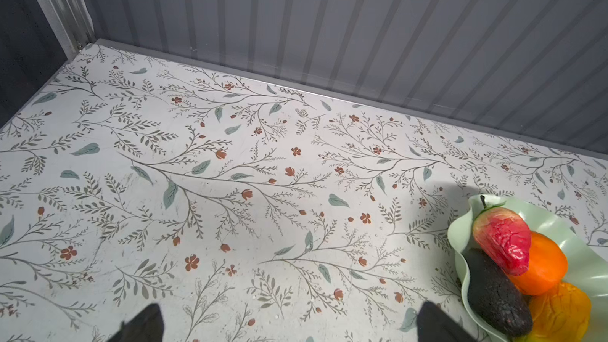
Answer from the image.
Can you tell which is nearer the fingertips, the near-black avocado or the wrinkled yellow-orange gourd?
a) the near-black avocado b) the wrinkled yellow-orange gourd
a

Question for the scene: gripper goes 7.7 centimetres ahead in its facing direction — is the red fruit at x=501, y=231 still beyond it?
a) Yes b) No
a

Along the tool's pointing axis, how far past the tip is the orange?
a) 46.0 centimetres b) 26.5 centimetres c) 80.1 centimetres d) 15.2 centimetres
d

Need the left-right offset of the red fruit at x=501, y=231 wrt the fingertips.
a) left 24.6 centimetres b) right 24.6 centimetres
b

